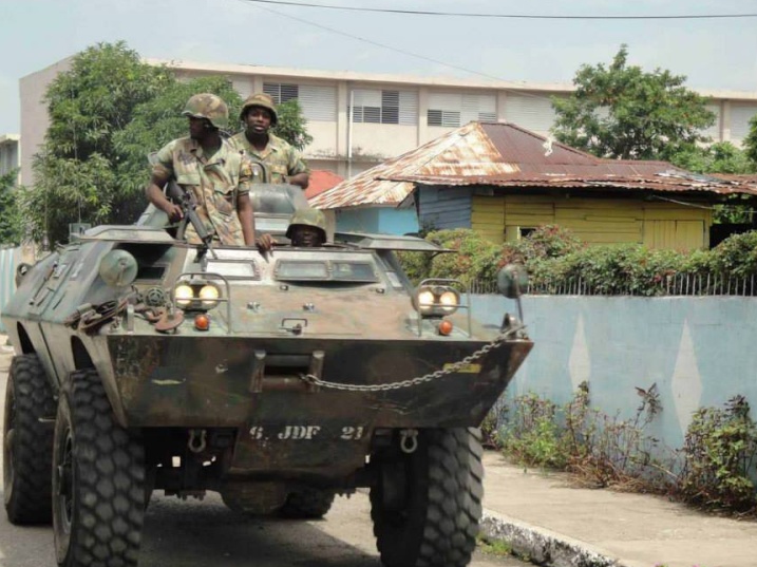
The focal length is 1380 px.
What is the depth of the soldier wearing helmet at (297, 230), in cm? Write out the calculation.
Opposite edges: (256, 237), (326, 231)
Actual size: about 39.4 cm
Size in pixels = sqrt((326 - 256)^2 + (237 - 231)^2) = 70 px
Depth = focal length * actual size / size in pixels = 1380 * 39.4 / 70 = 776.7 cm
